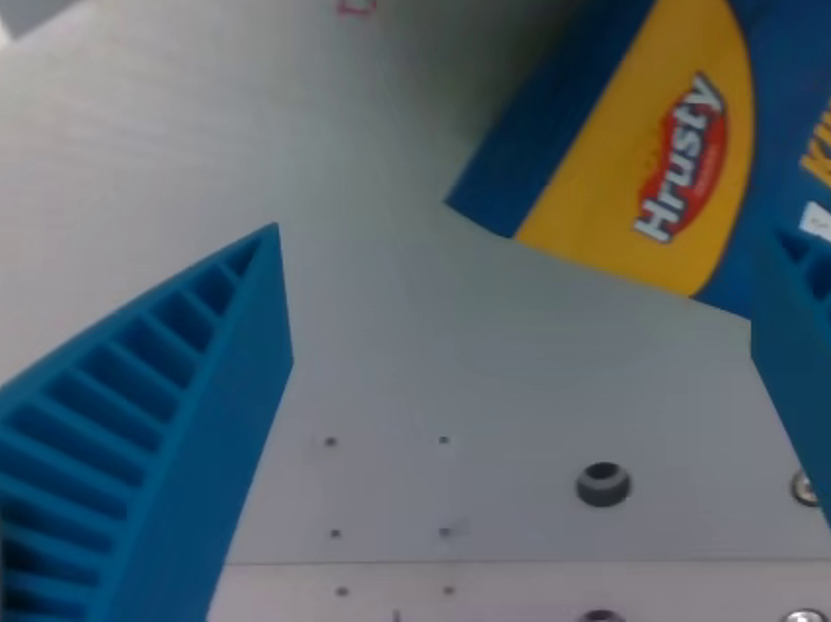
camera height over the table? 317 mm.
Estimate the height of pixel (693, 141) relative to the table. 34 mm.
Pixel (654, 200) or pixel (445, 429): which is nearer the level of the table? Pixel (445, 429).
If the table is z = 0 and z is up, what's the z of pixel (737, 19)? 33 mm.
